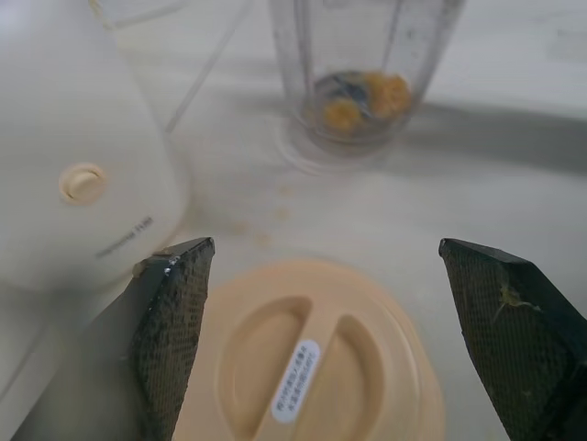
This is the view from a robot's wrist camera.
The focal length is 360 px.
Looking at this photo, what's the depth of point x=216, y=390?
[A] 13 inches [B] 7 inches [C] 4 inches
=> B
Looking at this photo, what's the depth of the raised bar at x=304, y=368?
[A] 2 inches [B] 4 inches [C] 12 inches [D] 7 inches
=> D
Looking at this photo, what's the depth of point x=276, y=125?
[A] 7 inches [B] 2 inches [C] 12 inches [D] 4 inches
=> C
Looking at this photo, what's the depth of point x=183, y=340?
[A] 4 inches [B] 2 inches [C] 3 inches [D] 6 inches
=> C
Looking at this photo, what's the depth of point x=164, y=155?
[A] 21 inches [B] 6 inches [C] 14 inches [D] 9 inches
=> D
